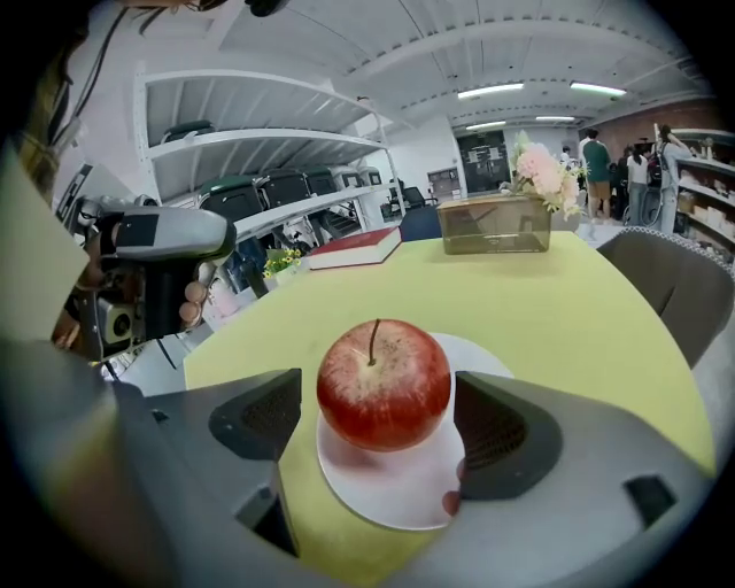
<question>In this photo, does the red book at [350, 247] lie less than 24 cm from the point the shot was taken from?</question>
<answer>No</answer>
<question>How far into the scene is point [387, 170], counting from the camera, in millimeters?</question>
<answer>About 4540 mm</answer>
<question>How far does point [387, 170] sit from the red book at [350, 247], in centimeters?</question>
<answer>About 535 cm</answer>
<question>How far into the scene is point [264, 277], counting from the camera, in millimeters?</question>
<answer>About 802 mm</answer>
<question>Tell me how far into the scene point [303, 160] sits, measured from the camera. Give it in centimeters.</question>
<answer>About 124 cm</answer>
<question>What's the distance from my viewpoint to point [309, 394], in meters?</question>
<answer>About 0.16 m</answer>
